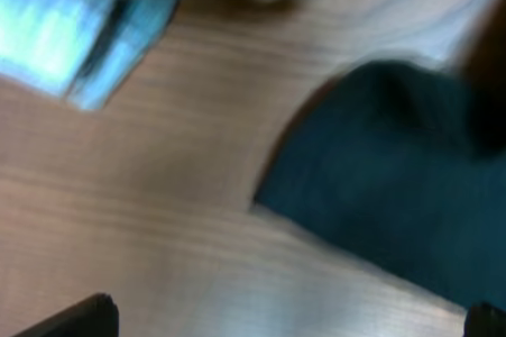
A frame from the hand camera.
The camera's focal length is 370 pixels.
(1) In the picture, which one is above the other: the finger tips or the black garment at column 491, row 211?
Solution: The black garment at column 491, row 211.
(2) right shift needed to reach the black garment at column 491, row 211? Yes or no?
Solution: Yes.
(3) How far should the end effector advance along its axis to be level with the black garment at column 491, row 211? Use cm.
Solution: 7.8
